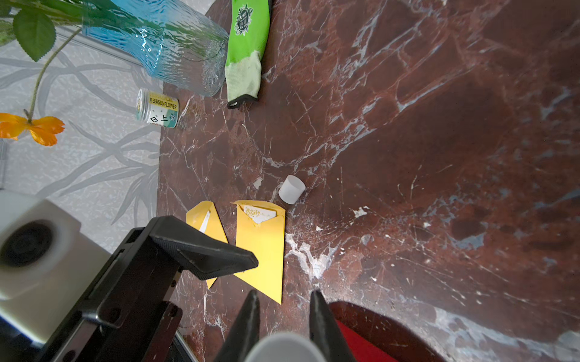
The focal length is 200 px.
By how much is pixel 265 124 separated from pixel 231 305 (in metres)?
0.276

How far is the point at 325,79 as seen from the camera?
22.7cm

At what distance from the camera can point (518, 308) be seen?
121 millimetres

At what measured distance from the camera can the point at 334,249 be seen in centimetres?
20.9

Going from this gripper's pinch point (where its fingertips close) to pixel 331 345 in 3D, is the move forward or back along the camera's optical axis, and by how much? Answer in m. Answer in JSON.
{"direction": "back", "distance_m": 0.033}

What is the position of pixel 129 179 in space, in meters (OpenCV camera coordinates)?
(-0.513, -0.007, 0.682)

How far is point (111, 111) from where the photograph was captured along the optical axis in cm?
65.1

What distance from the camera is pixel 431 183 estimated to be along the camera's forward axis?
15.4 cm

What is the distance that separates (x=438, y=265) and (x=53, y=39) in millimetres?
479

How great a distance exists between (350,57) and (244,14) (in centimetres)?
21.2

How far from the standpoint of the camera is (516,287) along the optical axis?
0.401 feet

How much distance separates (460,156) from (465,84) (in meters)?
0.048

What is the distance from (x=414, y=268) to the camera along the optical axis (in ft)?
0.522

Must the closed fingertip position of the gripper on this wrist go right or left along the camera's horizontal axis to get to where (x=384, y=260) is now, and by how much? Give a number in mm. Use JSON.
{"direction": "right", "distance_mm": 86}

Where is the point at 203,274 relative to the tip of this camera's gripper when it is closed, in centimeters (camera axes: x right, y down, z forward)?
(-7.3, 2.8, 9.0)

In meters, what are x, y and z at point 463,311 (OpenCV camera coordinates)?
(0.123, 0.082, 0.138)

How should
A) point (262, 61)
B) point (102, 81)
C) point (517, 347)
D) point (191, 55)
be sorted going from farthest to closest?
point (102, 81) → point (191, 55) → point (262, 61) → point (517, 347)

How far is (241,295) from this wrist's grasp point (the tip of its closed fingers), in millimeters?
258

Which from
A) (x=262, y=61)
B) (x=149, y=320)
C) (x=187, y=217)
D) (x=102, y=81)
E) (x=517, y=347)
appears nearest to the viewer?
(x=517, y=347)

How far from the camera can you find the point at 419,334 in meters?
0.155

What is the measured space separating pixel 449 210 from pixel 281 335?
0.145 metres

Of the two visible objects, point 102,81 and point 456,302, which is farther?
point 102,81

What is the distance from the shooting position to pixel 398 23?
0.176 m

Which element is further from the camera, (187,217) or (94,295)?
(187,217)

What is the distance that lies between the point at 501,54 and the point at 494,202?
9.0 cm

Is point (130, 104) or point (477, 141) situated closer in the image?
point (477, 141)

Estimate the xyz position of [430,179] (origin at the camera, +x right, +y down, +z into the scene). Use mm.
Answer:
(112, -2, 155)
